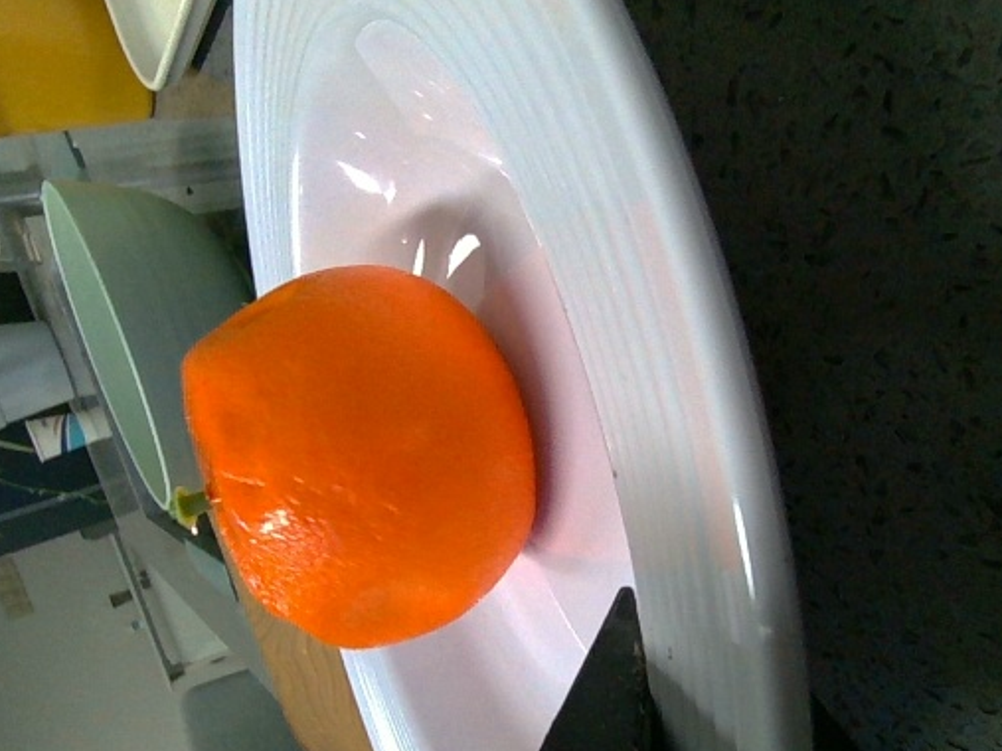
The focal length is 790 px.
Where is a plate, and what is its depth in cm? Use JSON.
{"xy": [502, 145], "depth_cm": 7.5}
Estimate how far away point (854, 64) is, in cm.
9.1
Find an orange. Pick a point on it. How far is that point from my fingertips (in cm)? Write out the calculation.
Where the fingertips would meet: at (651, 609), depth: about 10.0 cm
Orange: at (358, 421), depth: about 12.3 cm
Forward = object depth - fingertip depth = 12.3 - 10.0 = 2.3 cm
Right of the fingertips: about -4.4 cm
Down from the fingertips: about -2.4 cm
Total distance = sqrt(forward^2 + right^2 + down^2) = sqrt(2.3^2 + (-4.4)^2 + (-2.4)^2) = 5.5 cm
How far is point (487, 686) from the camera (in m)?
0.19
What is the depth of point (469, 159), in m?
0.14
